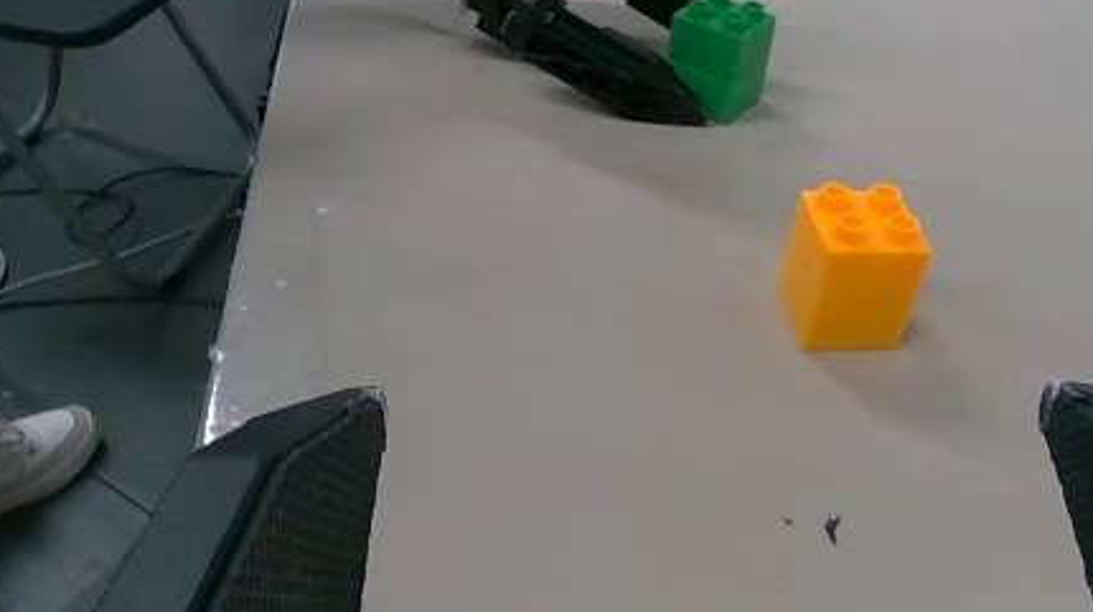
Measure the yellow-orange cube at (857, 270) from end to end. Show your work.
True span ~ 4.6 cm
Endpoints: (857, 191), (857, 349)
Apparent span = 349 - 191 = 158 px
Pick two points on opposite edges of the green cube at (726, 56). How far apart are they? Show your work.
True span ~ 3.9 cm
Endpoints: (668, 46), (766, 63)
Apparent span = sqrt((766 - 668)**2 + (63 - 46)**2) = 99 px
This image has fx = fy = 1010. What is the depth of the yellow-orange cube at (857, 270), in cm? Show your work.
Distance = focal length * true span / apparent span = 1010 * 4.6 / 158 = 29.4 cm
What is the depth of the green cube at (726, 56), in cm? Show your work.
Distance = focal length * true span / apparent span = 1010 * 3.9 / 99 = 39.8 cm
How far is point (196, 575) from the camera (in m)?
0.064
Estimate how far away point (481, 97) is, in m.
0.389
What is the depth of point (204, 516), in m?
0.069
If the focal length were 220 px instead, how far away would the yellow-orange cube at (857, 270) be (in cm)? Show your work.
Distance = focal length * true span / apparent span = 220 * 4.6 / 158 = 6.4 cm
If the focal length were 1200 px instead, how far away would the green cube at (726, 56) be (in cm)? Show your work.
Distance = focal length * true span / apparent span = 1200 * 3.9 / 99 = 47.3 cm
